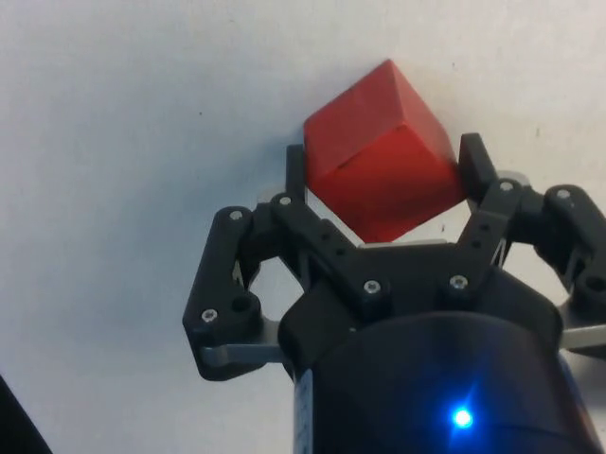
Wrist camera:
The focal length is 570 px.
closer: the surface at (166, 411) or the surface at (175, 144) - the surface at (175, 144)
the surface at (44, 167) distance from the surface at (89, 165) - 0.9 inches
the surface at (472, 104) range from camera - 10.4 inches
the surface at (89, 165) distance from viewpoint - 11.2 inches
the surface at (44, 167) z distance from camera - 11.2 inches
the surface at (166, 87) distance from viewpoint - 10.1 inches
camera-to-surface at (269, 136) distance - 10.8 inches
